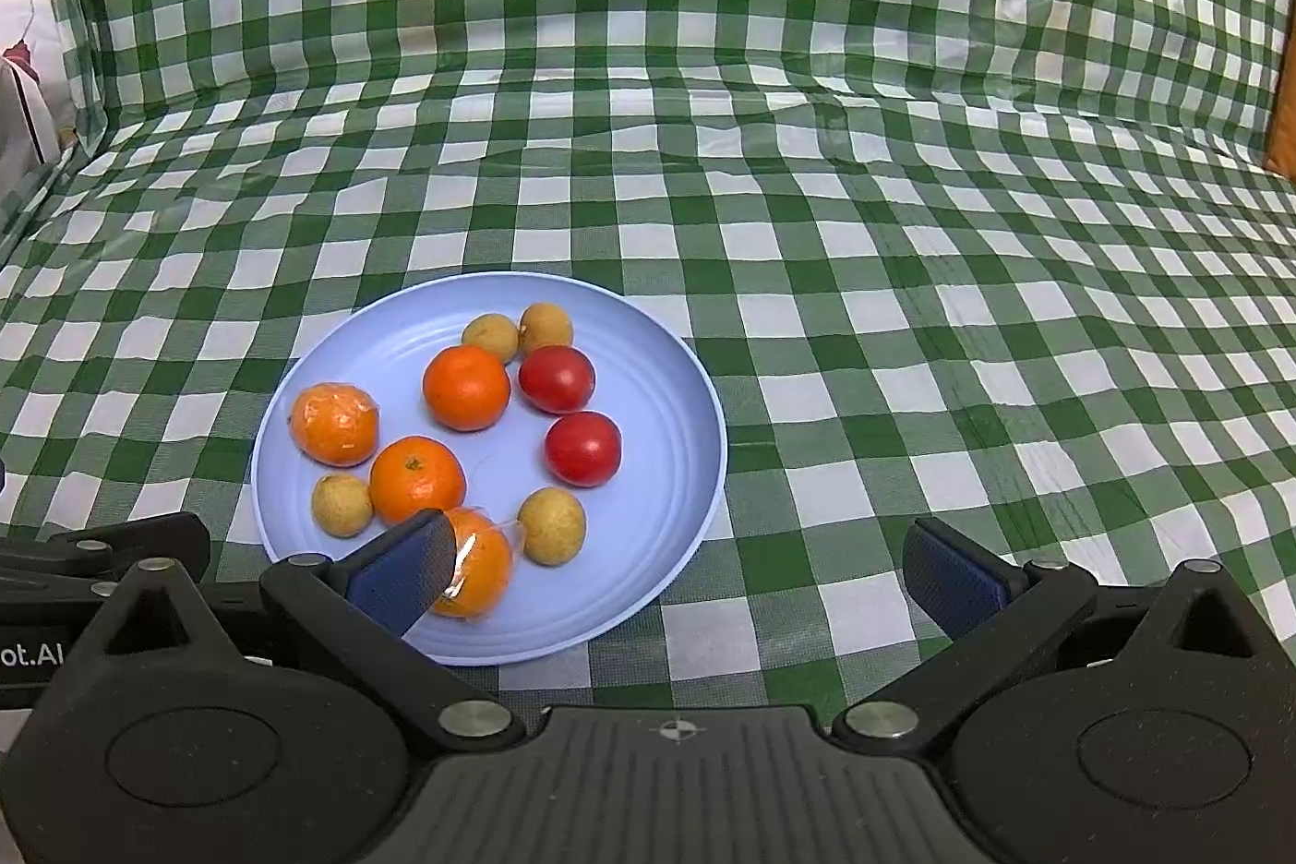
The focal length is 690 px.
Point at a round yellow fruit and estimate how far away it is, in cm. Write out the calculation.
Position in the image: (549, 519)
Endpoints: (544, 487), (562, 564)
Span in pixels = sqrt((562 - 544)^2 + (564 - 487)^2) = 79 px
True span ≈ 2.9 cm
Distance from the camera = focal length * true span / span in pixels = 690 * 2.9 / 79 = 25.3 cm
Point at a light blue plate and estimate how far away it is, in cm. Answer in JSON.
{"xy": [652, 514], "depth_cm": 26.8}
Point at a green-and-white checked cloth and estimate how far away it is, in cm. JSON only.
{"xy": [882, 60], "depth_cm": 58.1}
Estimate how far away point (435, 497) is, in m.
0.241
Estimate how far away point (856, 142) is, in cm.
49.9
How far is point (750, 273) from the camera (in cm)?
38.8
